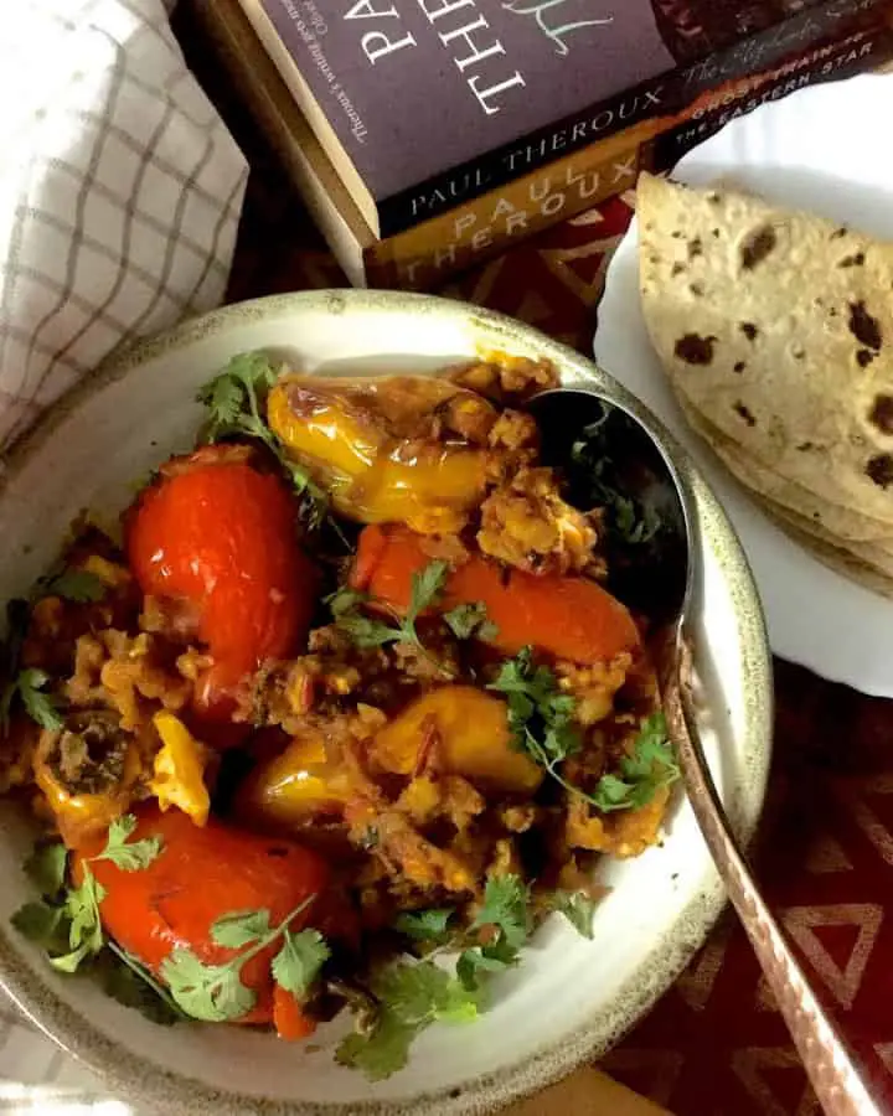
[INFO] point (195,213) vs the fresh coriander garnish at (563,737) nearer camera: the fresh coriander garnish at (563,737)
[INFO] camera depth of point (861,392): 57 centimetres
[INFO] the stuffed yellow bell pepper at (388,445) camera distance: 51 centimetres
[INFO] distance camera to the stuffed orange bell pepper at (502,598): 50 centimetres
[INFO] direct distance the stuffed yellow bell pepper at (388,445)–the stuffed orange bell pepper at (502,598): 5 centimetres
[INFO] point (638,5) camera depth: 58 centimetres
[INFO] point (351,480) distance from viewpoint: 51 centimetres
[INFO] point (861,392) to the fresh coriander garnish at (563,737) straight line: 15 centimetres
